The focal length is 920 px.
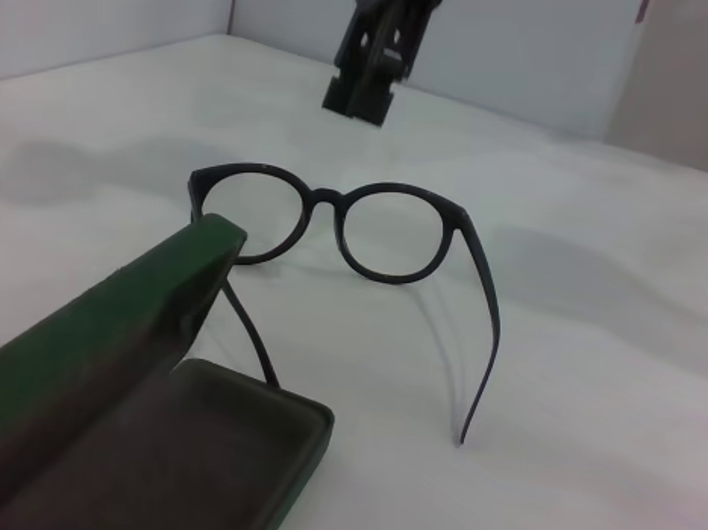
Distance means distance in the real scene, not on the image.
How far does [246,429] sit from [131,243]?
0.176m

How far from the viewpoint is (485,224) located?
2.026 ft

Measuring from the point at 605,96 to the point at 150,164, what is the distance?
1.580ft

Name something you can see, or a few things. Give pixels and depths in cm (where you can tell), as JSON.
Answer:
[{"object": "glasses", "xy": [326, 193]}, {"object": "case", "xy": [52, 395], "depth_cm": 22.1}]

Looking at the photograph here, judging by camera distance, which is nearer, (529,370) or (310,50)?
(529,370)

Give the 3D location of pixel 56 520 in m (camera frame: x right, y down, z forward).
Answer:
(-0.090, 0.077, 0.278)

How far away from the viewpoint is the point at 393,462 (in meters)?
0.359

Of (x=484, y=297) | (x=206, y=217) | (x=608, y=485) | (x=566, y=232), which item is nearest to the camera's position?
(x=206, y=217)

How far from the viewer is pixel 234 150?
0.642 meters

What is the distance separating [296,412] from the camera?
34.4cm

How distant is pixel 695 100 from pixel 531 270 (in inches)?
17.21

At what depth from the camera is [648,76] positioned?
89.6 centimetres

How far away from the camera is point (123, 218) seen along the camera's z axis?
50.2cm

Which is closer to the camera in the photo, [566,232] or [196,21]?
[566,232]

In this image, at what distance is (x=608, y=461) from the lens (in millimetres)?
394

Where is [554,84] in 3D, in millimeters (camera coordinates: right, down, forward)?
(189, -172, 889)

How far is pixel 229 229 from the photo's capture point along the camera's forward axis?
322mm

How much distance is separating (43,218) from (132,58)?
0.354m
